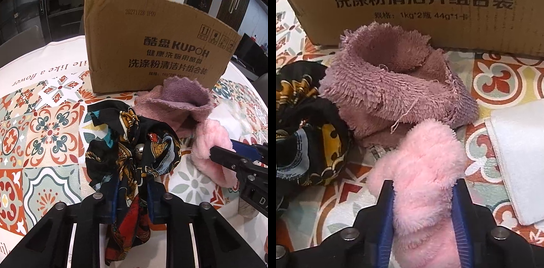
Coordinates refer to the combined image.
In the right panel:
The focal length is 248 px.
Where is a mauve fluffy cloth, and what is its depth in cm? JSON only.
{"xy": [395, 86], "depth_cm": 12.4}
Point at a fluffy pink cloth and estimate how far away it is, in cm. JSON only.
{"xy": [423, 198], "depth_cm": 10.3}
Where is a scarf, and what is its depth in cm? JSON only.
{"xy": [299, 126], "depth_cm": 13.8}
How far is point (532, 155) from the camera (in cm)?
14.5
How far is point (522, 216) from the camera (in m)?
0.129
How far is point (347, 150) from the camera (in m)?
0.150
